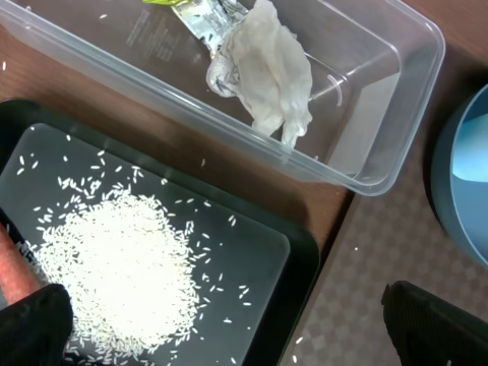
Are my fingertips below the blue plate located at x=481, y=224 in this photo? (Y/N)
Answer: Y.
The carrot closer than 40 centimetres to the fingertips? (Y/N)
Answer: Y.
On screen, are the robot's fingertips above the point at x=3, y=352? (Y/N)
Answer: Y.
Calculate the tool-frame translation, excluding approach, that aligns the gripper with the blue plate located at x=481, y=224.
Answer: Right: 26.3 centimetres, down: 11.3 centimetres.
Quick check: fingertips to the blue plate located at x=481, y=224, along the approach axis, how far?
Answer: Approximately 21.3 centimetres.
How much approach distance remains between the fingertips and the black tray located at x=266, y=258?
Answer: Approximately 16.7 centimetres.
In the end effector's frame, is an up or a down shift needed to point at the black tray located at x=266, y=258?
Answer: Down.
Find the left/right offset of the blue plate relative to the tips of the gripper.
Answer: Right: 26.3 centimetres.
